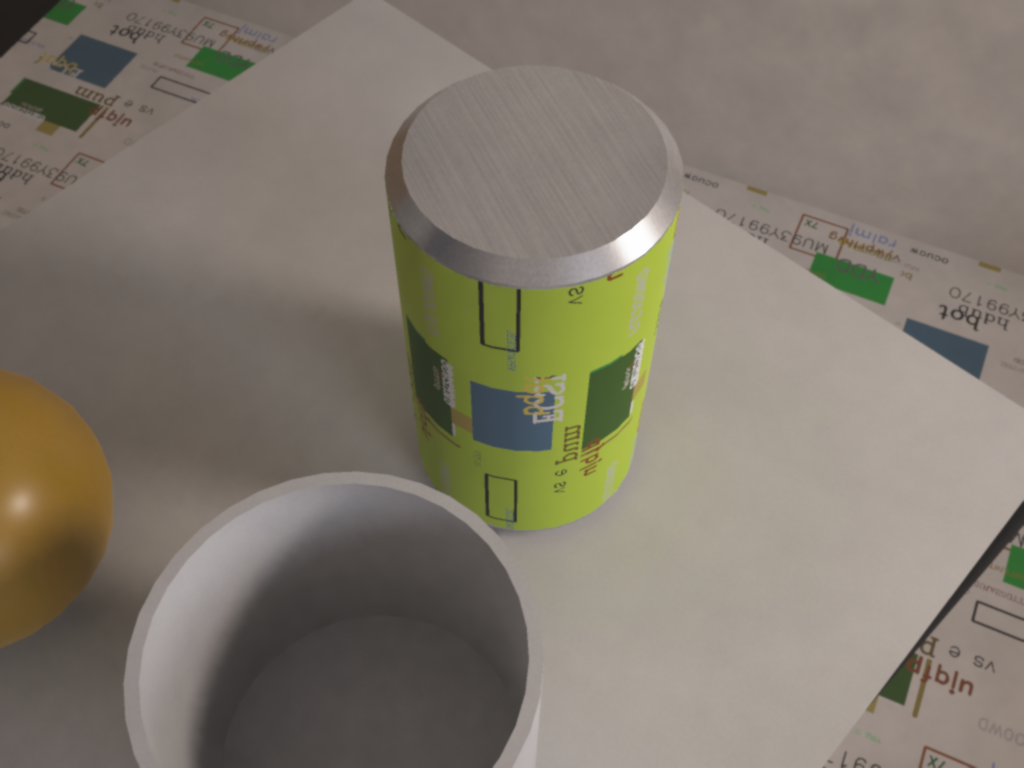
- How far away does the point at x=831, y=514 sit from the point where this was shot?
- approximately 337 millimeters
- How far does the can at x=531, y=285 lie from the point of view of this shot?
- approximately 233 millimeters
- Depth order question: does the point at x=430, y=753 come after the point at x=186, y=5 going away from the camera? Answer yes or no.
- no
